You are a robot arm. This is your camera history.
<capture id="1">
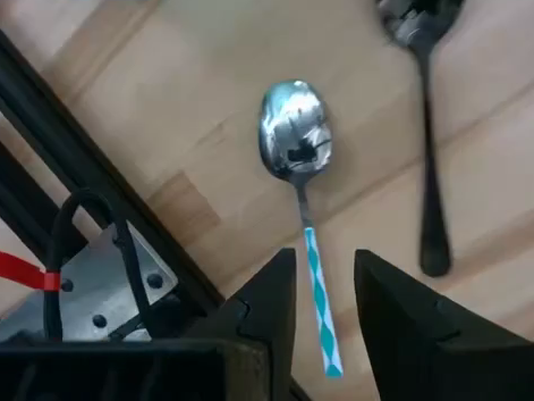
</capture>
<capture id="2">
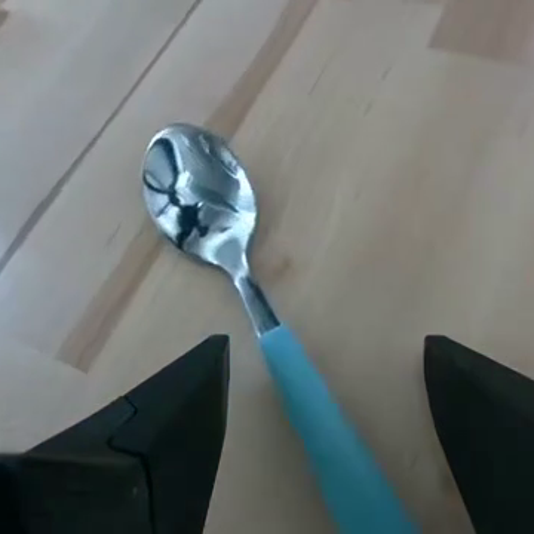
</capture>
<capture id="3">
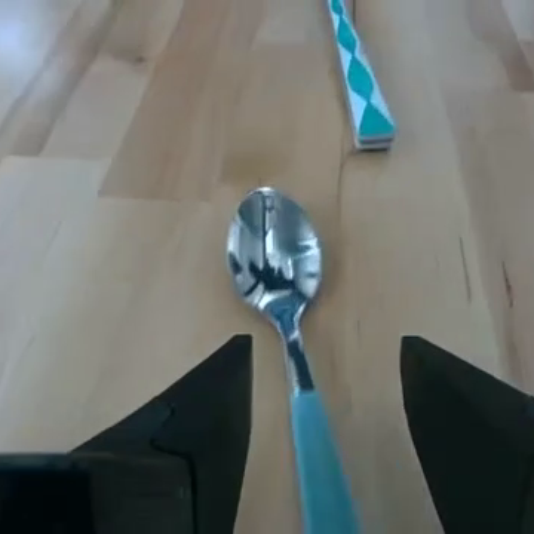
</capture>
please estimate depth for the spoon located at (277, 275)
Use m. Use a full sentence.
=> From the lens, the spoon located at (277, 275) is about 0.143 m away.
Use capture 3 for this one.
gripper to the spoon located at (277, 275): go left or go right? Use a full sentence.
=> The side of the gripper that the spoon located at (277, 275) is on is the left.
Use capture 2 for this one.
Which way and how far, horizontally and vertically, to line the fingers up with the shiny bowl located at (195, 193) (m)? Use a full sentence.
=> Aiming the tool tip at the shiny bowl located at (195, 193) without moving forward requires 0.034 m left and 0.031 m up.
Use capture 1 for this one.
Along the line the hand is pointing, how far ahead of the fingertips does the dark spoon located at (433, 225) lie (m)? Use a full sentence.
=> Only counting the approach direction, the dark spoon located at (433, 225) is forward of the fingertip plane by 0.081 m.
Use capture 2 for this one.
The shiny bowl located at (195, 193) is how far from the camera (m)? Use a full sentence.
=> Seen from the camera, the shiny bowl located at (195, 193) lies at a depth of 0.129 m.
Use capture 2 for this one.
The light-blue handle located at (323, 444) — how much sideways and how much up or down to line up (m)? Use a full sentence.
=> Depth aside, aligning with the light-blue handle located at (323, 444) needs a move of 0.001 m left and 0.016 m down.
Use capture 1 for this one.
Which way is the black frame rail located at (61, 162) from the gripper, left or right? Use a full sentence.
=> With respect to the fingers, the black frame rail located at (61, 162) is located on the left.
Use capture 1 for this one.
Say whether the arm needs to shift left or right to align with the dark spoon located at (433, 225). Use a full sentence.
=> With the gripper as reference, the dark spoon located at (433, 225) sits to the right.
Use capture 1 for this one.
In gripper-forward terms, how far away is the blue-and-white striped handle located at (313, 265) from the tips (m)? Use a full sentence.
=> The approach depth from the fingertips to the blue-and-white striped handle located at (313, 265) is about 0.086 m.
